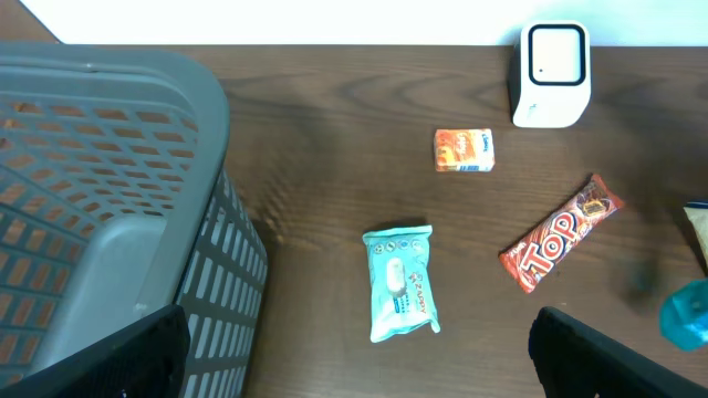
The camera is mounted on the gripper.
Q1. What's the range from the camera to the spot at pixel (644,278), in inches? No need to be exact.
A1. Roughly 17 in from the viewpoint.

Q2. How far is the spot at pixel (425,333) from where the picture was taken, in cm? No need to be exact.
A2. Estimated at 41 cm.

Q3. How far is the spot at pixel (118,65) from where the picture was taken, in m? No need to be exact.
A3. Around 0.23 m.

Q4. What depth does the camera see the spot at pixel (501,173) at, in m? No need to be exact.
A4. Its depth is about 0.49 m.

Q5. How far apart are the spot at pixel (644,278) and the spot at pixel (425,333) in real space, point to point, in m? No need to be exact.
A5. Somewhere around 0.27 m.

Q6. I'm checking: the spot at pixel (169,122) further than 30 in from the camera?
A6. No

